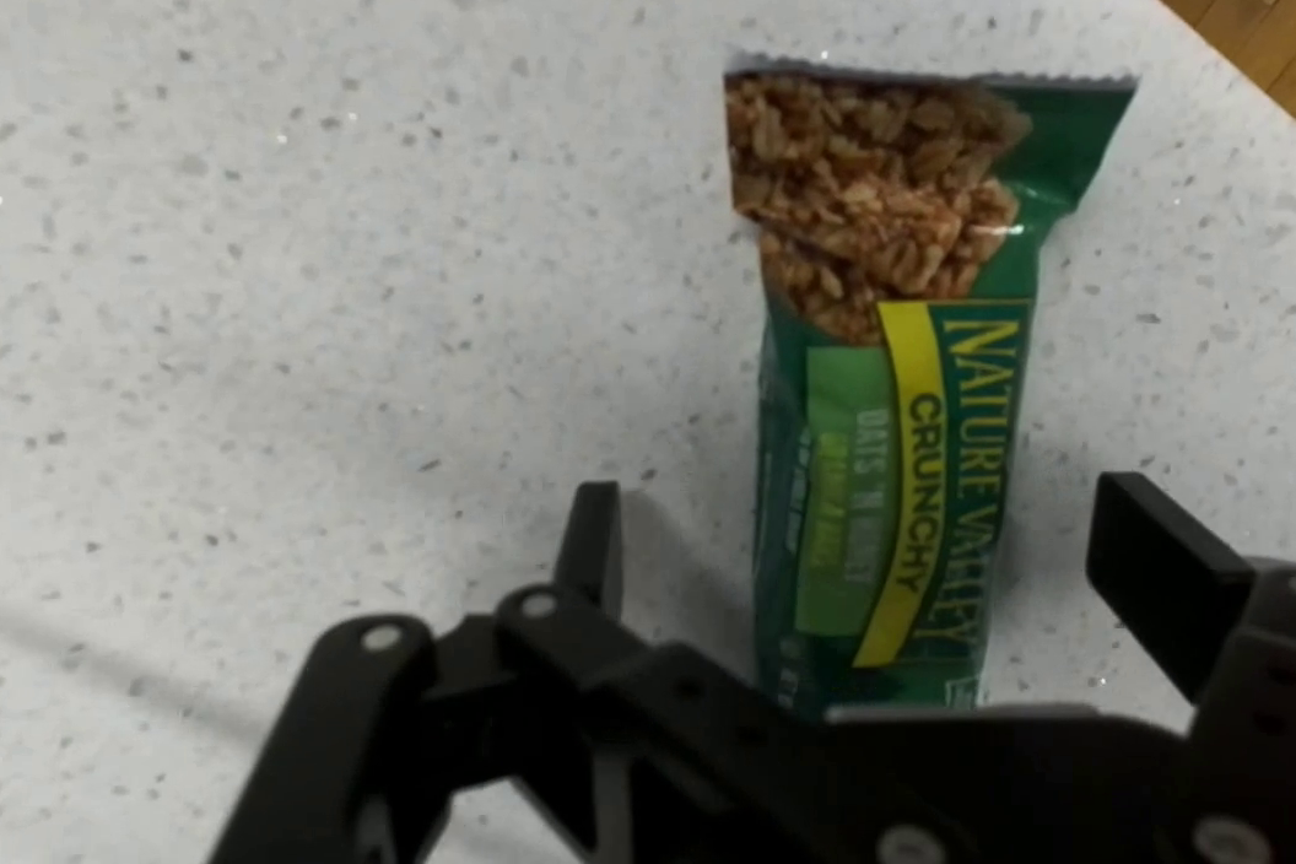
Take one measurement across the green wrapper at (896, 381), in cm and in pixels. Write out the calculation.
Real span ≈ 4.2 cm
Edges: (763, 347), (1016, 412)
Span in the image = √((1016 - 763)² + (412 - 347)²) = 261 px
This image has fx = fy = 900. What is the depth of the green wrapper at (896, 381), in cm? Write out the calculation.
Depth = focal length · real span / span in the image = 900 · 4.2 / 261 = 14.5 cm
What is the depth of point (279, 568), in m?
0.169
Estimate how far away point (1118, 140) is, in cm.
15.3
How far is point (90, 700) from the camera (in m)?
0.176
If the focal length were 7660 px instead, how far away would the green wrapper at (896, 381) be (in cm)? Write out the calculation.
Depth = focal length · real span / span in the image = 7660 · 4.2 / 261 = 123.3 cm
